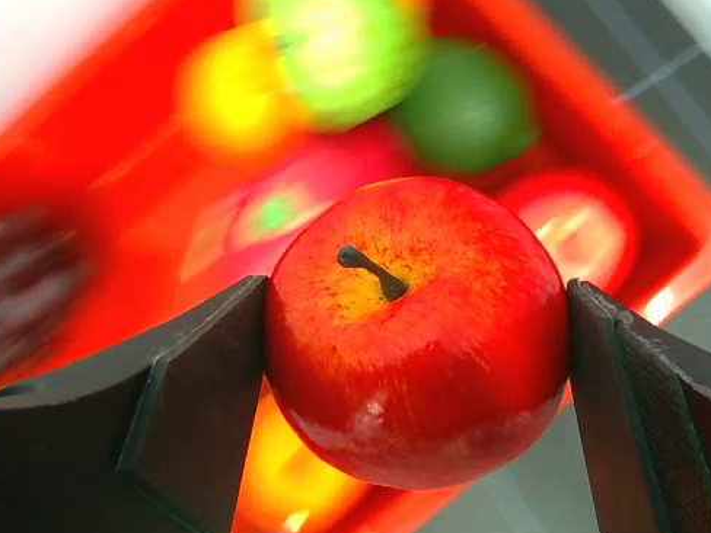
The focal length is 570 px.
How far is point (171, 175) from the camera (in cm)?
35.9
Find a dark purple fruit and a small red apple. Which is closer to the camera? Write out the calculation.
Dark purple fruit: pixel (22, 264), depth ≈ 30.2 cm
Small red apple: pixel (417, 309), depth ≈ 11.7 cm
Depths: 11.7 < 30.2
Answer: small red apple
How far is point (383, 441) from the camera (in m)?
0.112
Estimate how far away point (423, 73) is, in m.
0.280
